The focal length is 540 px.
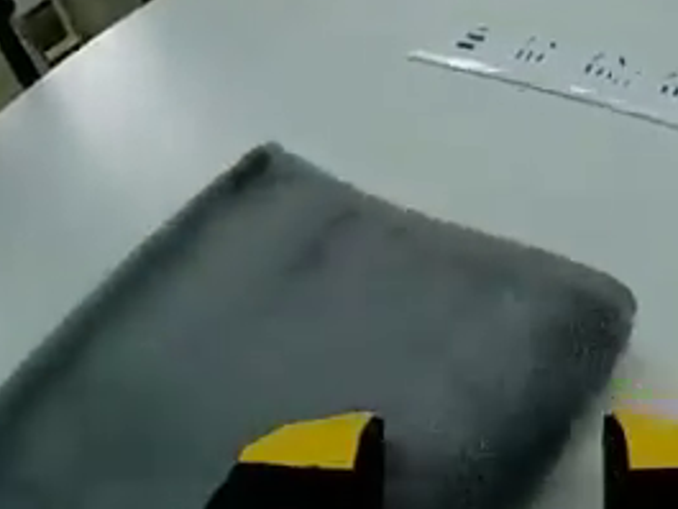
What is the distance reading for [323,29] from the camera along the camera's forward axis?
14.27 inches

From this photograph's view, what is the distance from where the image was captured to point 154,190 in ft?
0.96

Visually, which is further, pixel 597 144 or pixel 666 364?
pixel 597 144

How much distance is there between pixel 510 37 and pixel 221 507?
0.936 feet

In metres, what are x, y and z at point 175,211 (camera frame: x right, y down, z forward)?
(-0.086, -0.020, 0.273)

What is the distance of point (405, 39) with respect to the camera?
316mm

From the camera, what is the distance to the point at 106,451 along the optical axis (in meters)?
0.17

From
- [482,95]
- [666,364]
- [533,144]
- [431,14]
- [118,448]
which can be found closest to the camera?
[666,364]

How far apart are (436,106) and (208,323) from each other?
0.504 ft

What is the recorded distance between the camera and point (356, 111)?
278 millimetres

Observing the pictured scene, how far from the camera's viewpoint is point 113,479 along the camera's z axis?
0.530 ft

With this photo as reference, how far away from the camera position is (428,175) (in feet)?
0.75

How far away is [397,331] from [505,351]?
0.107ft

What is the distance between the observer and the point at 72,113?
0.43 metres

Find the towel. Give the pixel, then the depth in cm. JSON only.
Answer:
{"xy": [244, 349], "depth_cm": 17.4}

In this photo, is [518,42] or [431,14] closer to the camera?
[518,42]

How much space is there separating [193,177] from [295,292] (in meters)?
0.14

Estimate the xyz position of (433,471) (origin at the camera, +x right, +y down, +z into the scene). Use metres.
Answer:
(0.020, 0.054, 0.125)
